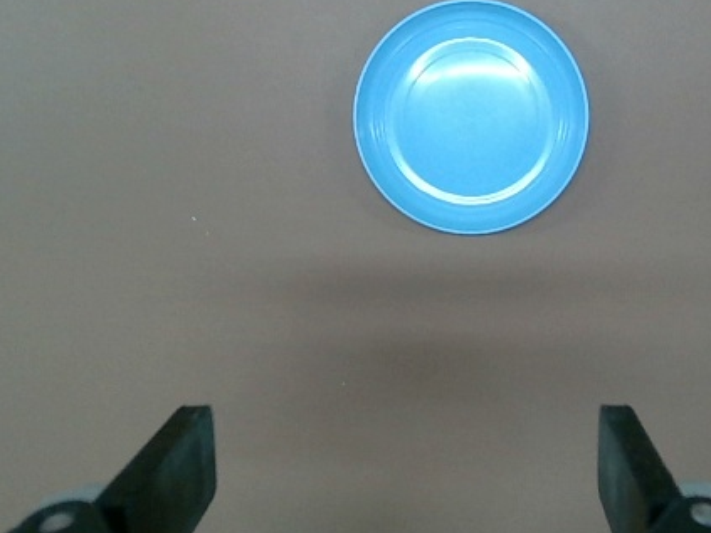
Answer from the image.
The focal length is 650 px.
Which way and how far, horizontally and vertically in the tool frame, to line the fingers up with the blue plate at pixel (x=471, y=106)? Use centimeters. To center the blue plate at pixel (x=471, y=106) on the tool axis, the gripper moves 3cm right and 8cm up.
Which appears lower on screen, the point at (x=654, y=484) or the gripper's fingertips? In the picture, the point at (x=654, y=484) appears lower than the gripper's fingertips.
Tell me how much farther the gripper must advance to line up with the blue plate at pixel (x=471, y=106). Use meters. For the fingertips to be even with the blue plate at pixel (x=471, y=106), the arm must advance 0.41m.
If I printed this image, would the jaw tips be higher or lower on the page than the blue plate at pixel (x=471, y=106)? In the image, the jaw tips appear lower than the blue plate at pixel (x=471, y=106).
